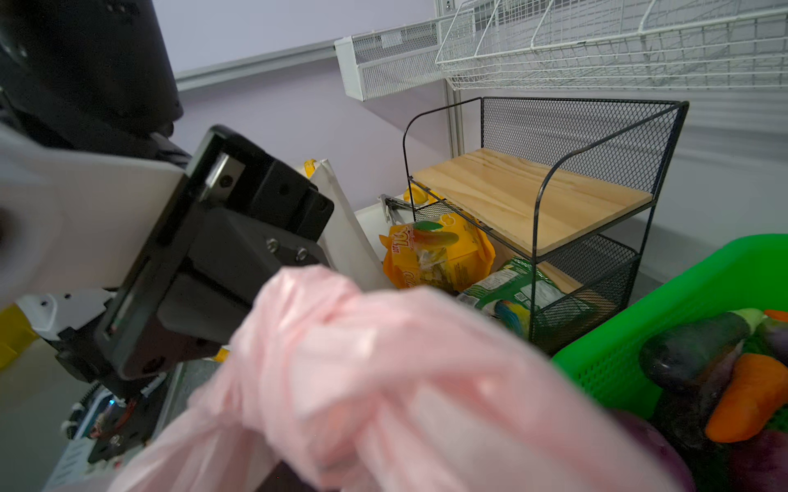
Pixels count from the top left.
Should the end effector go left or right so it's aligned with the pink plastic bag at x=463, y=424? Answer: right
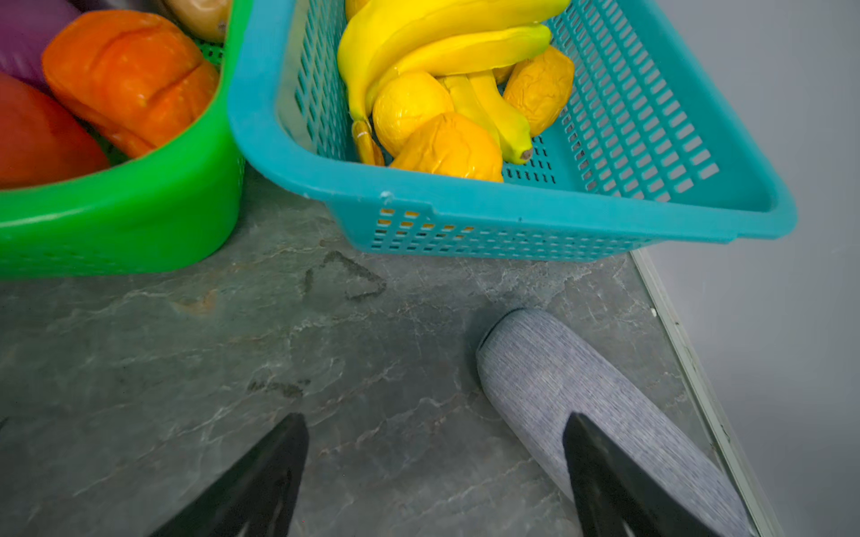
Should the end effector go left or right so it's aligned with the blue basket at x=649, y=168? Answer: right
